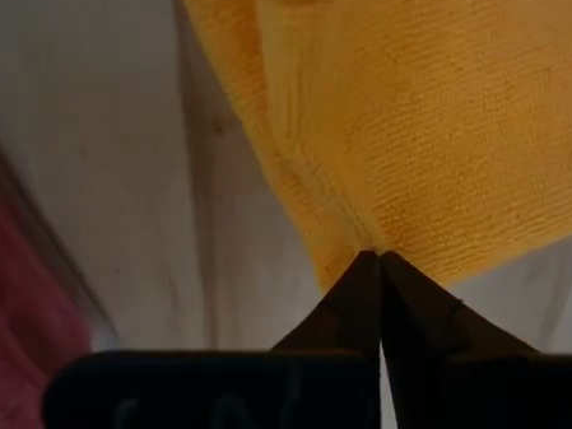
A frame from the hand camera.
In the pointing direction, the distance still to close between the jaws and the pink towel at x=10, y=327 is 0.006 m.
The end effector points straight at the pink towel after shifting 0.112 m left and 0.022 m down.
